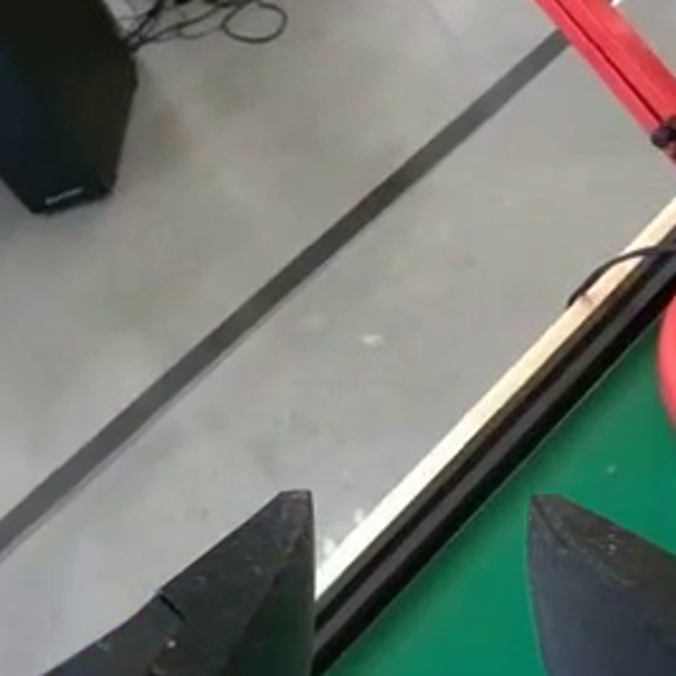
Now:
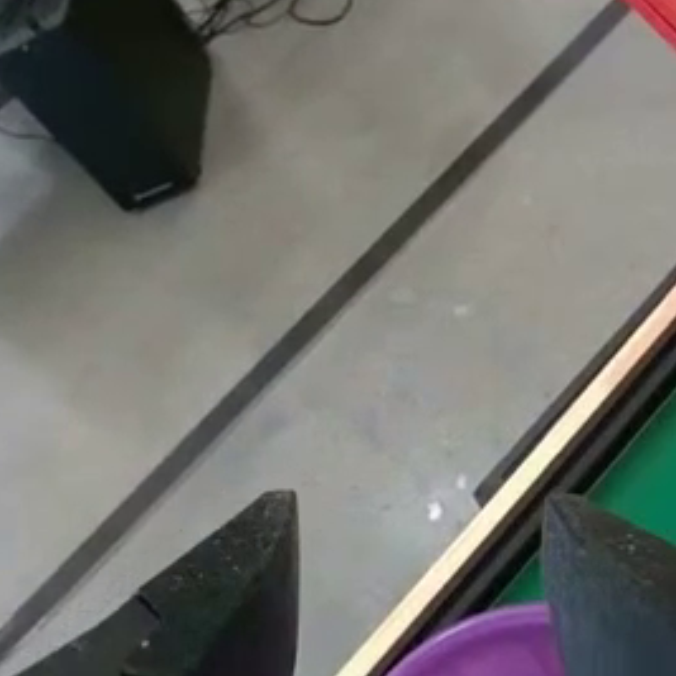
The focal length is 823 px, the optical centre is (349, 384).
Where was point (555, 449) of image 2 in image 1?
[417, 488]
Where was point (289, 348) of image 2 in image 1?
[192, 366]
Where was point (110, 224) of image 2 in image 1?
[17, 226]
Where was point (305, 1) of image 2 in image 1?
[239, 17]
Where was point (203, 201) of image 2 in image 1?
[118, 210]
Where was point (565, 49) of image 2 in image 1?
[493, 86]
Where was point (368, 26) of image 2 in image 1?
[300, 47]
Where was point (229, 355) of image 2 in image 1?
[128, 370]
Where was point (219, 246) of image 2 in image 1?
[128, 257]
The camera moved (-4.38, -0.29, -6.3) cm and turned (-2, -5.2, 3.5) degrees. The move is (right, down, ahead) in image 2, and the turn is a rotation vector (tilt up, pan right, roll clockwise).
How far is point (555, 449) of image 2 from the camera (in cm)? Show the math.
Match in image 1: (417, 488)
Lens distortion: small
With the camera's turn undone = (417, 488) rotated by (2, 5.2, -3.5) degrees = (498, 453)
Parallax in x = 498 − 555 = -57 px
Pixels from centre = 498 − 349 = 149 px
Depth = (focal length × move right − pixels from centre × move ahead) / parallax = (823 × (-4.38) − 149 × (-6.3)) / (-57) = (-3604.74 − (-938.7)) / (-57) = -2666.04 / (-57) = 46.8 cm
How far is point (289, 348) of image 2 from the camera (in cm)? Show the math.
Match in image 1: (192, 366)
Lens distortion: small
With the camera's turn undone = (192, 366) rotated by (2, 5.2, -3.5) degrees = (266, 345)
Parallax in x = 266 − 289 = -23 px
Pixels from centre = 266 − 349 = -83 px
Depth = (focal length × move right − pixels from centre × move ahead) / parallax = (823 × (-4.38) − (-83) × (-6.3)) / (-23) = (-3604.74 − 522.9) / (-23) = -4127.64 / (-23) = 179.5 cm
